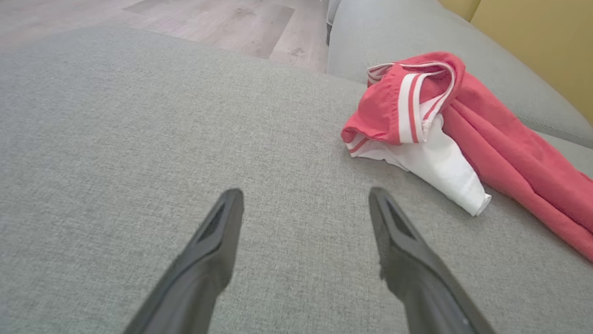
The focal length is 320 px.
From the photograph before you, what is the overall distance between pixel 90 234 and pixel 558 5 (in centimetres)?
129.3

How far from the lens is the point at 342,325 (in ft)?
0.538

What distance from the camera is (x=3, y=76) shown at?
279mm

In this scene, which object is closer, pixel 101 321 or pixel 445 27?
pixel 101 321

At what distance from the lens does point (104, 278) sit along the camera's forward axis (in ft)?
0.522

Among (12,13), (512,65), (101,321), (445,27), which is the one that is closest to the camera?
(101,321)

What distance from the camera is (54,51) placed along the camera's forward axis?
0.333 metres

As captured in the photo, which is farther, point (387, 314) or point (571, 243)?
point (571, 243)

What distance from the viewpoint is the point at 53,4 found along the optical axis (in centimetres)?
135.9

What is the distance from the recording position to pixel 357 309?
0.171 metres

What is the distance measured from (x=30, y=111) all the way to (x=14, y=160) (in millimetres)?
60

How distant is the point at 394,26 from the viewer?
0.815 metres

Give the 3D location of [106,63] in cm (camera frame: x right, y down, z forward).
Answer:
(-19.2, -10.5, 32.2)

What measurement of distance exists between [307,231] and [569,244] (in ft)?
0.700

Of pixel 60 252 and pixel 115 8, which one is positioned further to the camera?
pixel 115 8

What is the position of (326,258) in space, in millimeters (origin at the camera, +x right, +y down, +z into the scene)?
(18, 55, 190)

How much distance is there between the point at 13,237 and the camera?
0.540 ft

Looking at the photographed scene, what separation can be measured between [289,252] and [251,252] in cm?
2.2

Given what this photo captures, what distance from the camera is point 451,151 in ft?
0.828

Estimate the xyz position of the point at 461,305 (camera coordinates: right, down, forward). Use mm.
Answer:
(34, 28, 62)

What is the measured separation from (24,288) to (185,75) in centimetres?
23.6

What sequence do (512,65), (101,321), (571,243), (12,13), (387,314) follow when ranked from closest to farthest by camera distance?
(101,321), (387,314), (571,243), (512,65), (12,13)

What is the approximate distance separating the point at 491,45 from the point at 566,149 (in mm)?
646
